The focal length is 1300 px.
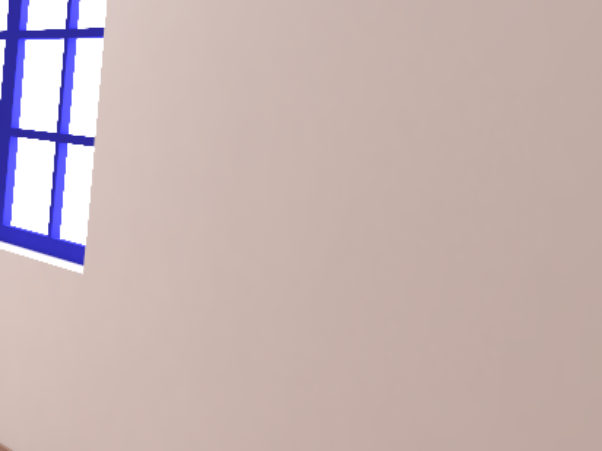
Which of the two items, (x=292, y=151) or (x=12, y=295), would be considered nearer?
(x=292, y=151)

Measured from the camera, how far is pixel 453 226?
2.52 m

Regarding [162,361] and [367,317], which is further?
[162,361]

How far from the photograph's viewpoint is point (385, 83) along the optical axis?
2695mm

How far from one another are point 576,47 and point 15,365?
2.40m

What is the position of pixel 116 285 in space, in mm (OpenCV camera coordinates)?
(-512, 165, 3587)

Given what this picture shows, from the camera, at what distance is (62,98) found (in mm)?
4113

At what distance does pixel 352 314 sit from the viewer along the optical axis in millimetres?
2758

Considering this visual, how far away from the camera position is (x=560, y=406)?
230cm

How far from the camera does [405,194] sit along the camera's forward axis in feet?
8.64

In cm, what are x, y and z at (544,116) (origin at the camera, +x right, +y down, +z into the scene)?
(44, -20, 234)

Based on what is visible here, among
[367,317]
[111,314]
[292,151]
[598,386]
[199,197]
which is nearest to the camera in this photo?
[598,386]

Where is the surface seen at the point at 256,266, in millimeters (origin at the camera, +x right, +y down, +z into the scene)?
(-105, 95, 3048)

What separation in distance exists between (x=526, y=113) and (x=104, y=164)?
1617mm

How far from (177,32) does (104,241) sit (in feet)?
2.16

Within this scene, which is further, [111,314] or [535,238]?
[111,314]

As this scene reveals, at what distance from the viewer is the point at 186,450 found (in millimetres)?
3268

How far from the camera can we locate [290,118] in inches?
116

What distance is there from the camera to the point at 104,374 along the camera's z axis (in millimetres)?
3623

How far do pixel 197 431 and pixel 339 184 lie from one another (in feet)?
2.64

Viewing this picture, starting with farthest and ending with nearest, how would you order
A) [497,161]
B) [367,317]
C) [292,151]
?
[292,151] → [367,317] → [497,161]

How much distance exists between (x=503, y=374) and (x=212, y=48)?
1.24 metres

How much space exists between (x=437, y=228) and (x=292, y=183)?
0.49 metres
